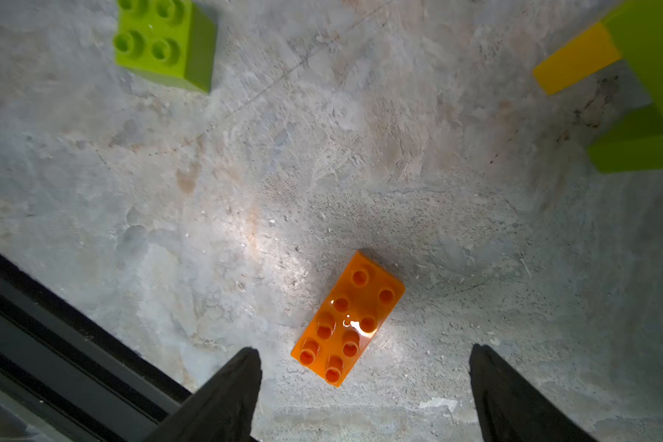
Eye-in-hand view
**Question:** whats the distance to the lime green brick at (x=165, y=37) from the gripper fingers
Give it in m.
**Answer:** 0.153m.

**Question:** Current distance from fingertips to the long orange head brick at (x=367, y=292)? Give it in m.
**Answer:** 0.036m.

